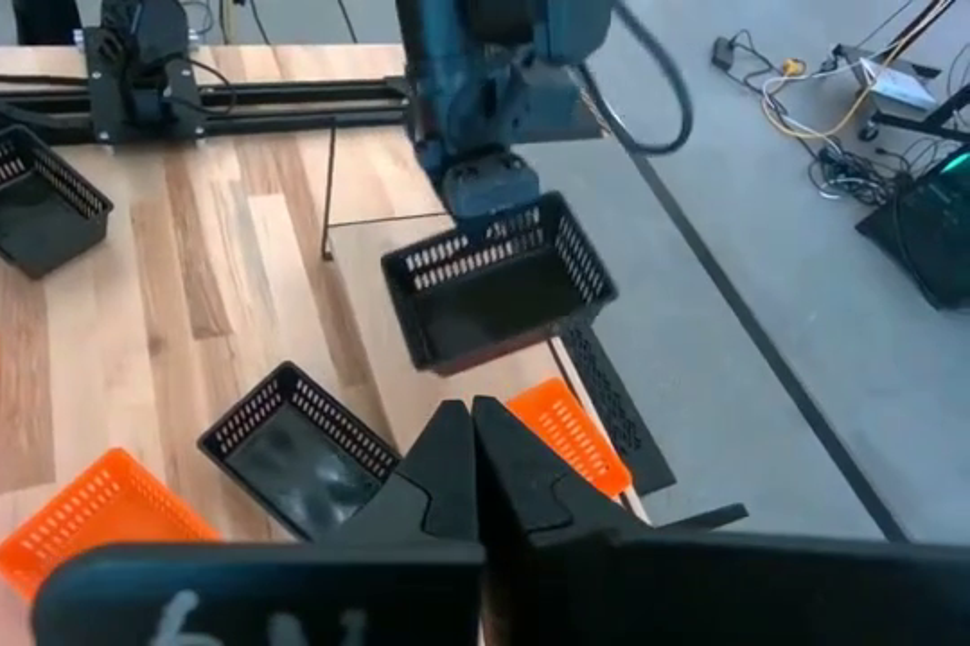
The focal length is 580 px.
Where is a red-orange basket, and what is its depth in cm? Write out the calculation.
Position in the image: (548, 410)
Edges: (530, 390), (631, 482)
Size in pixels = sqrt((631 - 530)**2 + (482 - 390)**2) = 137 px
Physical size ~ 11.7 cm
Distance = focal length * physical size / size in pixels = 580 * 11.7 / 137 = 49.5 cm
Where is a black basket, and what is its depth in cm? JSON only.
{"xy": [6, 182], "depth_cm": 64.3}
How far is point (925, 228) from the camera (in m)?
2.218
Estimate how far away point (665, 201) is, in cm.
221.4
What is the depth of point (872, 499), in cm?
170.7
